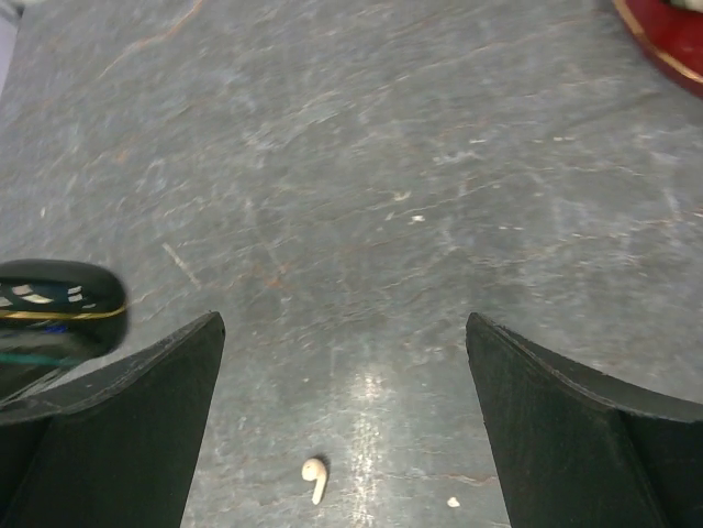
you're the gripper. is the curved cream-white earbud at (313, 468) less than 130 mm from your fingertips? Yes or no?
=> no
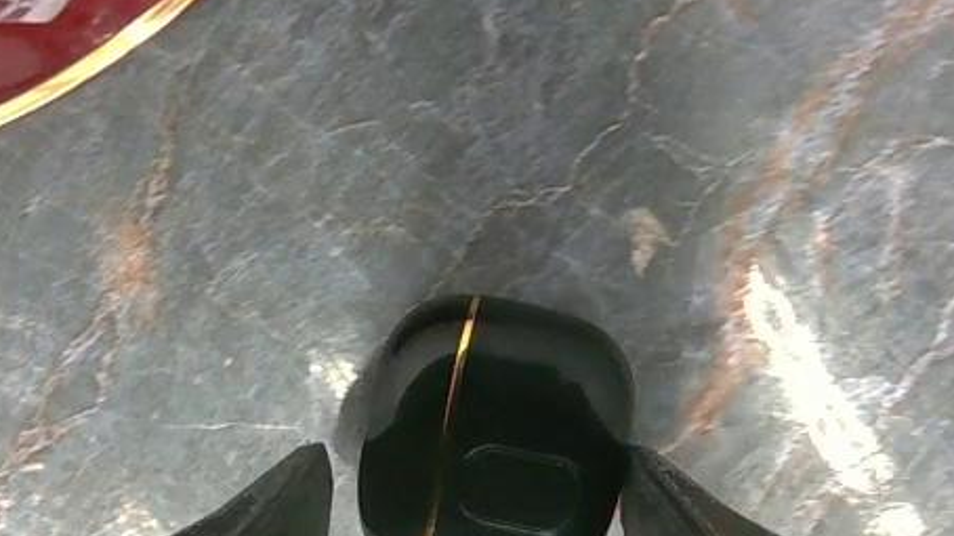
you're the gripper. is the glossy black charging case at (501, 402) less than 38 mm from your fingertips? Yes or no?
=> yes
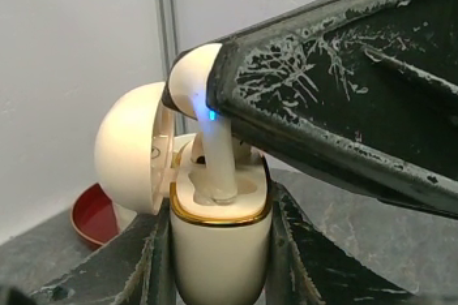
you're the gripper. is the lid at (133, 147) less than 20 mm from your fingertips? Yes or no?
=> no
